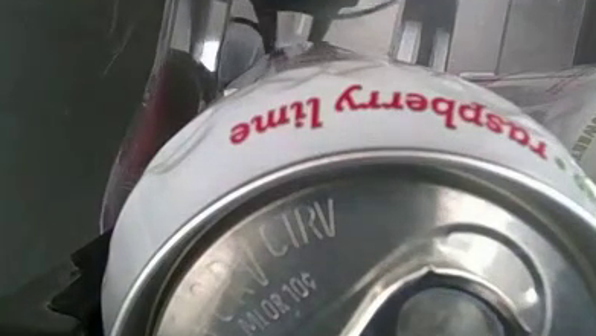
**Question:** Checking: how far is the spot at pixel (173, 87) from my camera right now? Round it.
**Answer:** 8 in.

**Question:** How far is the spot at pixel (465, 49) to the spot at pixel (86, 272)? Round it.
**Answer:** 7 in.

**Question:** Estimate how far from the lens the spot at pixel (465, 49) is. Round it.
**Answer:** 8 in.

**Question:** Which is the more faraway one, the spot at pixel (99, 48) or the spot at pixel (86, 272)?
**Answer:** The spot at pixel (99, 48).

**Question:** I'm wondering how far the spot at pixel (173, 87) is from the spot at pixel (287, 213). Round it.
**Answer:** 6 in.

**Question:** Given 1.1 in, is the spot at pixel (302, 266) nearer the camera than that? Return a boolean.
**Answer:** False

